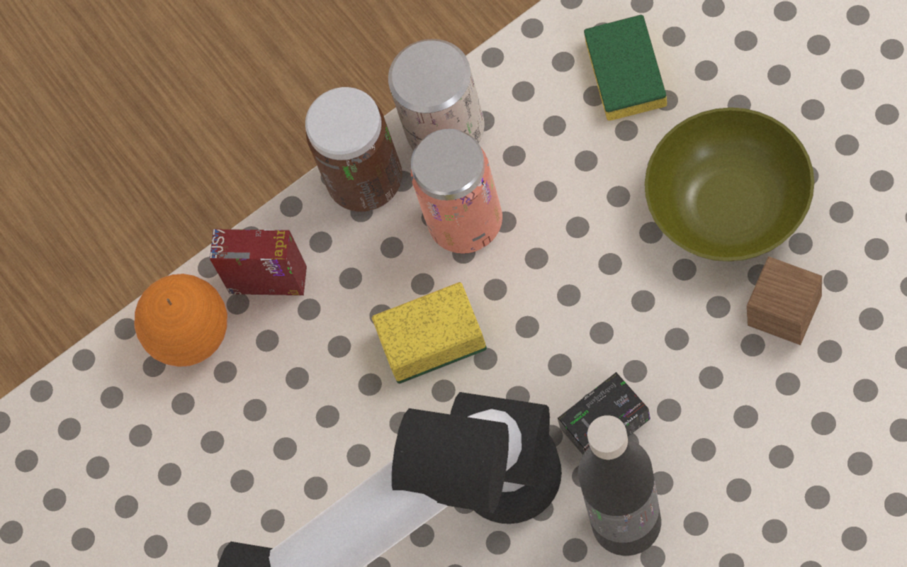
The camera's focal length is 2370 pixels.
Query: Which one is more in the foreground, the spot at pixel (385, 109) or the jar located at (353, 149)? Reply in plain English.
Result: The jar located at (353, 149) is nearer the lens.
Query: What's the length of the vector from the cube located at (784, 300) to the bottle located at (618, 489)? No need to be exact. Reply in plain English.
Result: Straight line: 0.3 meters.
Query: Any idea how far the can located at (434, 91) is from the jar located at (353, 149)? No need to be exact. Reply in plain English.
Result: Roughly 0.1 meters in a straight line.
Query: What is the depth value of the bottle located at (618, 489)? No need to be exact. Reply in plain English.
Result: I'd estimate 1.9 meters.
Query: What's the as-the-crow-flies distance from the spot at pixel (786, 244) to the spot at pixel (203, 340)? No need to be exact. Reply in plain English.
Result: Roughly 0.5 meters in a straight line.
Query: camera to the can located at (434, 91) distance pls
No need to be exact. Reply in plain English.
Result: Depth: 2.1 meters.
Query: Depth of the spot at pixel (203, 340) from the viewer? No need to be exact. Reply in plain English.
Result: About 2.1 meters from the camera.
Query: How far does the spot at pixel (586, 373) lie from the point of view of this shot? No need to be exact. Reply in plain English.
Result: 2.1 meters, roughly.
